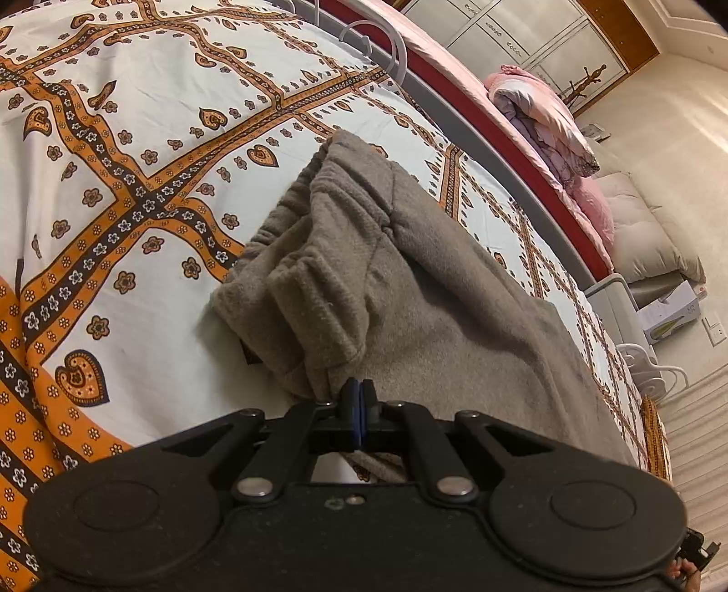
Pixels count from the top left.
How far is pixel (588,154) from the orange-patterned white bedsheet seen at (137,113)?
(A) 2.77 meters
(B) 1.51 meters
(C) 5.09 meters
(B) 1.51 meters
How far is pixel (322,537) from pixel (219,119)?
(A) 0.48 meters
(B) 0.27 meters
(B) 0.27 meters
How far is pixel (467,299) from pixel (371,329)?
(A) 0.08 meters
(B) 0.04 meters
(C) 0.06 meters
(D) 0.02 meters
(A) 0.08 meters
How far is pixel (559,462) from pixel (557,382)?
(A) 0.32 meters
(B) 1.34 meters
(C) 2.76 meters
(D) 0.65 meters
(A) 0.32 meters
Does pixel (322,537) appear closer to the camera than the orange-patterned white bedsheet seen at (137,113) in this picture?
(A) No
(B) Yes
(B) Yes
